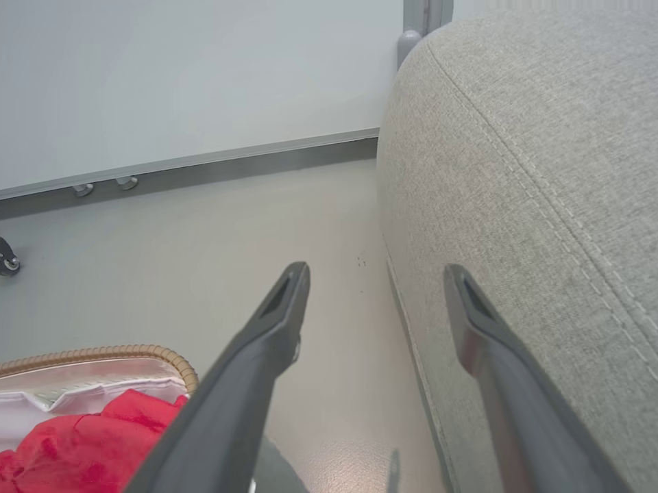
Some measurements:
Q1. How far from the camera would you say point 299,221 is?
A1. 60.0 centimeters

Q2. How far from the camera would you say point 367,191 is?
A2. 62.6 centimeters

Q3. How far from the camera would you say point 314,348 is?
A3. 45.1 centimeters

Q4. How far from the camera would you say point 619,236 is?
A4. 11.7 centimeters

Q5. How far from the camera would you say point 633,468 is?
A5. 9.5 centimeters

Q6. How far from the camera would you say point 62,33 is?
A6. 46.9 centimeters

